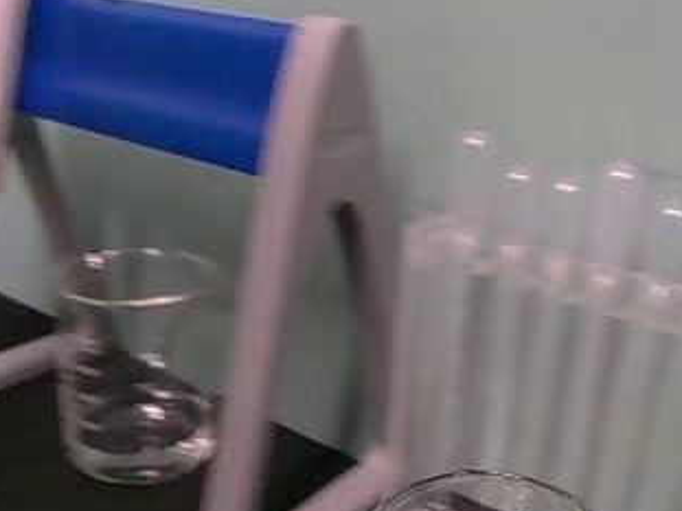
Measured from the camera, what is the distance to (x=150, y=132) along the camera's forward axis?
431 mm

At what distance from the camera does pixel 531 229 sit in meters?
0.367

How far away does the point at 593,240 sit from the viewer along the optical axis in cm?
34.7

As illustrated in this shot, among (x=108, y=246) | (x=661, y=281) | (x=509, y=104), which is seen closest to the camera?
(x=661, y=281)

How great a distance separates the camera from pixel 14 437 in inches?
21.48

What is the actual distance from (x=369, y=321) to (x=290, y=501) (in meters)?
0.122

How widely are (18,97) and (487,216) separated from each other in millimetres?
269

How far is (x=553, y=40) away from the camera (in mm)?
394

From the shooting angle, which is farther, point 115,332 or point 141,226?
point 141,226

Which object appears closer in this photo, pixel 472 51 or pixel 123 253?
pixel 472 51

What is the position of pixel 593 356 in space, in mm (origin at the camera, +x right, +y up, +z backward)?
(123, -49, -409)

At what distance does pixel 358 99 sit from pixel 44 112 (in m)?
0.188

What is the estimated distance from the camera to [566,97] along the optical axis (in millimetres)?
396

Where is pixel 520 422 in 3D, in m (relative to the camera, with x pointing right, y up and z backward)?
(0.096, -0.089, -0.451)

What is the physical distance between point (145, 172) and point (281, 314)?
0.891ft

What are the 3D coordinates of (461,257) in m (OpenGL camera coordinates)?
(0.054, -0.001, -0.380)

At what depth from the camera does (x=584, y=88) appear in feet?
1.278

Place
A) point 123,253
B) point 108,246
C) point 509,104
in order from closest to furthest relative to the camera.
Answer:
point 509,104
point 123,253
point 108,246

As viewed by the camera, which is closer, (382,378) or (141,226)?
(382,378)

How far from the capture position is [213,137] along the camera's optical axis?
40.5 centimetres

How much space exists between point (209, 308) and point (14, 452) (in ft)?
0.493

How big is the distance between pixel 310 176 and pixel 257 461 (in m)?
0.130

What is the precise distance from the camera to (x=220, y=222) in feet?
1.899
